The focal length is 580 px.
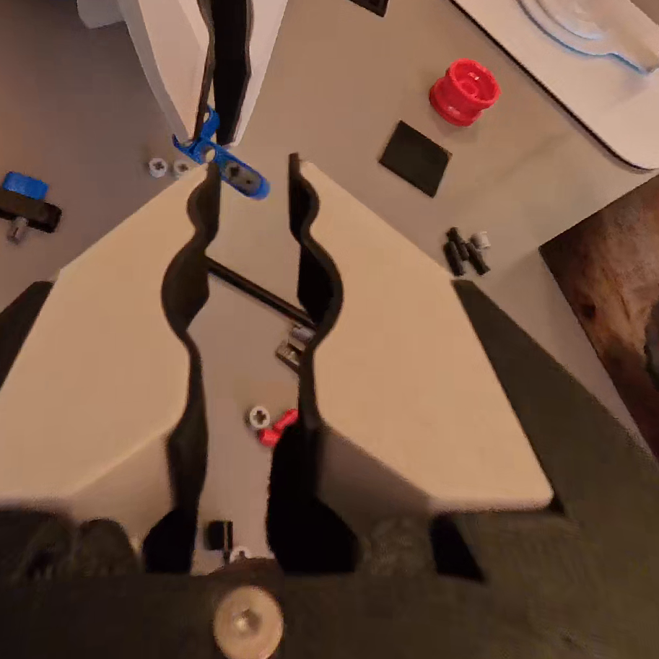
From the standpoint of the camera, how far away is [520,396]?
0.082 m

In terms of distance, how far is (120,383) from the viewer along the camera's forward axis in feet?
0.248

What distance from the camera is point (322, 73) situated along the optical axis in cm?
28.1

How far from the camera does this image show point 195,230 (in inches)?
3.96

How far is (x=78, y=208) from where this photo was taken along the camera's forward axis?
20.3cm

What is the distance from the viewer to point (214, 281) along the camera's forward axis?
0.220 m

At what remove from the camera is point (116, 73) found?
0.228m

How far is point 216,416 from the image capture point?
205 mm
